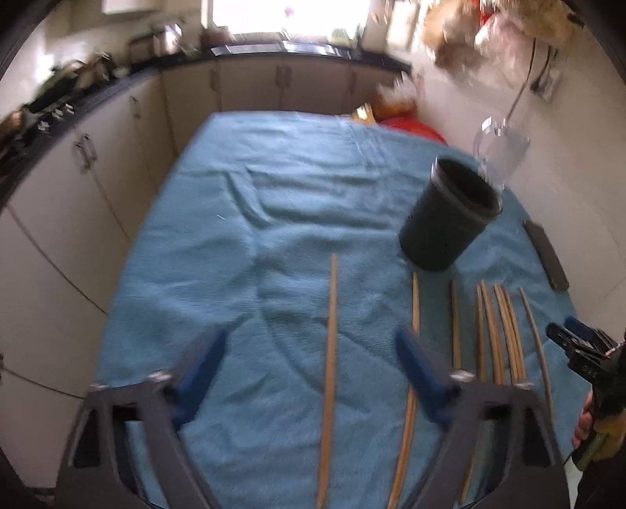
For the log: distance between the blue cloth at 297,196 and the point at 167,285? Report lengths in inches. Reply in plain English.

6.9 inches or so.

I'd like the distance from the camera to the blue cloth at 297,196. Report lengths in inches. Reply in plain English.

Its depth is about 11.0 inches.

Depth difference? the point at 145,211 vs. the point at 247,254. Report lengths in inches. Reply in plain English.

Just about 34.0 inches.

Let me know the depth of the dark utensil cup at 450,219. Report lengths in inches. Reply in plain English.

Around 7.3 inches.

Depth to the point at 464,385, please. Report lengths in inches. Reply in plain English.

About 2.5 inches.

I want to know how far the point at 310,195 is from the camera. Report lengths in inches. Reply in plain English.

Estimated at 11.2 inches.

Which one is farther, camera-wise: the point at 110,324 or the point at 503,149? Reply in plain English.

The point at 503,149 is further.

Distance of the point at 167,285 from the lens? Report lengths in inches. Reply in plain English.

Around 7.5 inches.

